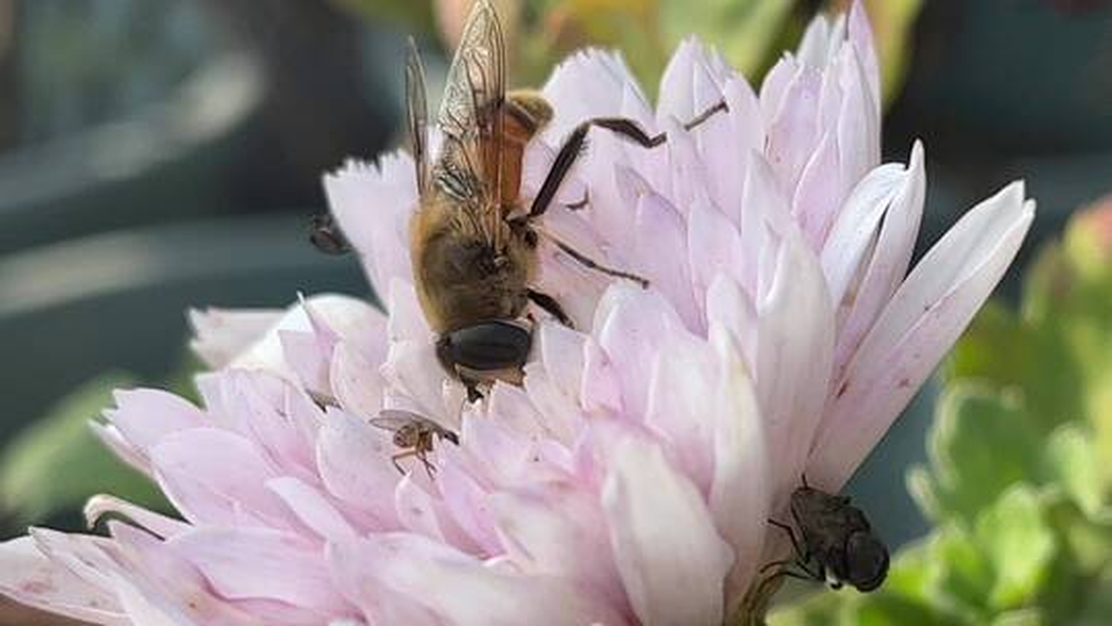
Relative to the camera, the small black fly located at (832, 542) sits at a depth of 5.8 in.
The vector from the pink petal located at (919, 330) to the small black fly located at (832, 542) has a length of 0.5 in.
